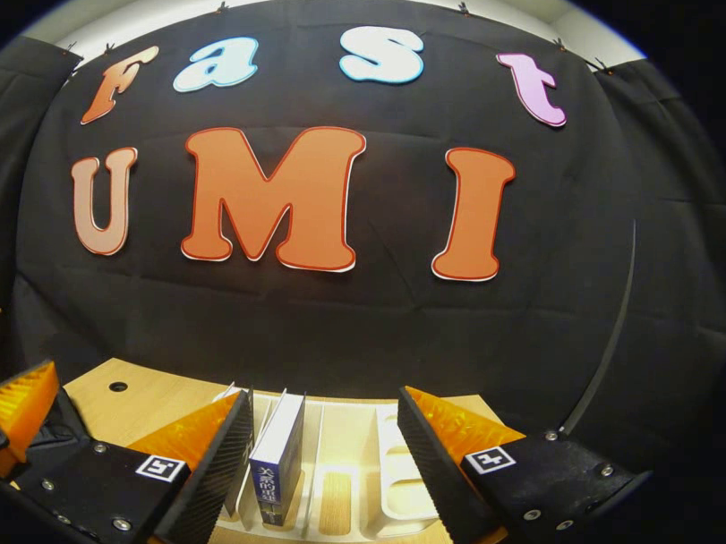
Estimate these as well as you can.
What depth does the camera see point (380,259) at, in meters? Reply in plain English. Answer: Measured from the camera, point (380,259) is 0.527 meters away.
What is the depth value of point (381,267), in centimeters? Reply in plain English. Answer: In camera coordinates, point (381,267) has a depth of 53.2 centimeters.
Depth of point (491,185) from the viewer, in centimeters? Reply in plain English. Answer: From the viewpoint of this photo, point (491,185) is 49.9 centimeters away.
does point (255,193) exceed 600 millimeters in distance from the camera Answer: nope
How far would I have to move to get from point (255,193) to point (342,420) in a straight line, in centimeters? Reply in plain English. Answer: Straight-line distance, point (255,193) to point (342,420): 46.2 centimeters.
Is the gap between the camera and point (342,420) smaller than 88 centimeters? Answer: yep
